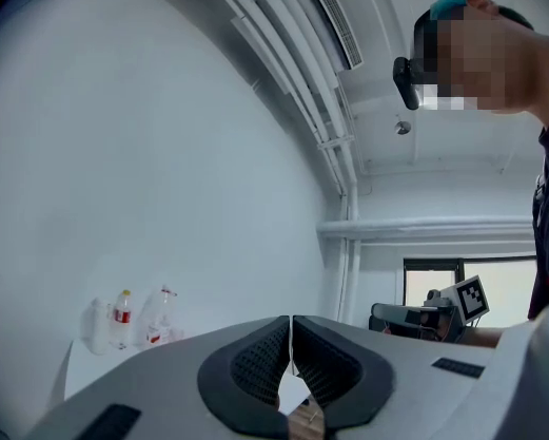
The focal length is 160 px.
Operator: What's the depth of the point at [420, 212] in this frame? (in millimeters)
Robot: About 1697 millimeters
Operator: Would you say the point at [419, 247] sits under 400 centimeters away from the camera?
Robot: Yes
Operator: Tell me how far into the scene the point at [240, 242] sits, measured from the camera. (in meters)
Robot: About 1.04 meters
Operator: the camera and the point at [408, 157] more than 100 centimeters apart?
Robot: Yes
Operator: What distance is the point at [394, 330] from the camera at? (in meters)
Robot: About 0.18 meters
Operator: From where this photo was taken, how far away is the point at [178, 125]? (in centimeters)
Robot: About 74 centimeters
